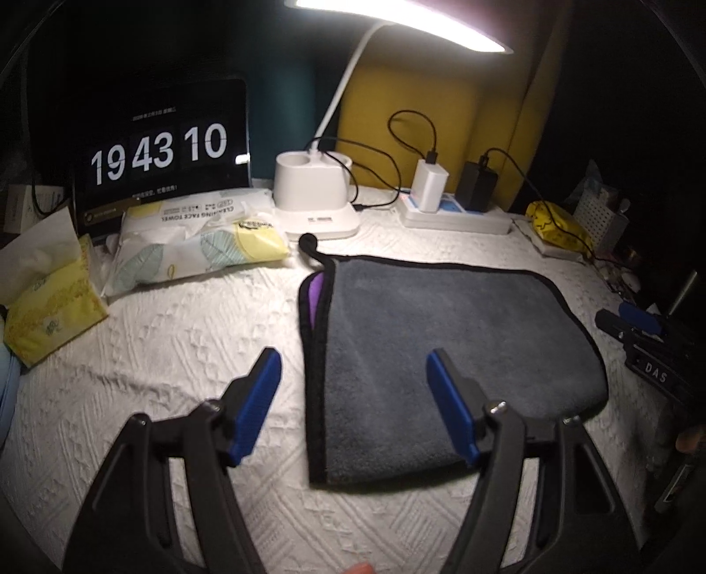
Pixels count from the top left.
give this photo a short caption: folded towel on a lamplit table
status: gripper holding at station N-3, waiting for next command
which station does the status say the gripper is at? N-3
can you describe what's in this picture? a folded grey towel with black edging lies on a white-covered table between two gripper jaws, with a lamp, a power strip, a clock display and packs of tissues around it.
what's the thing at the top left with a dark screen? a screen showing the time
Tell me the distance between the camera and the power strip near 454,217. 13.7 inches
